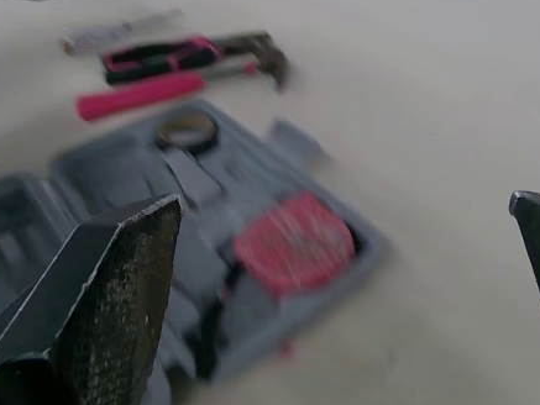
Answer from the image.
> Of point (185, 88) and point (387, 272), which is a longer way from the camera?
Point (185, 88) sits farther back.
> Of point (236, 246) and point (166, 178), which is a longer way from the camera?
Point (166, 178) sits farther back.
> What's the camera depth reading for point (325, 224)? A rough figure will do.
27 centimeters or so.
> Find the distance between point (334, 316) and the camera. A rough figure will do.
It's roughly 24 centimeters from the lens.
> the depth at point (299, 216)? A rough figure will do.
27 centimeters or so.
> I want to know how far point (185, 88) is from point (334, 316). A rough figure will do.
It comes to 24 centimeters.
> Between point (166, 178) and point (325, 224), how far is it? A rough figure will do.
The distance is about 11 centimeters.
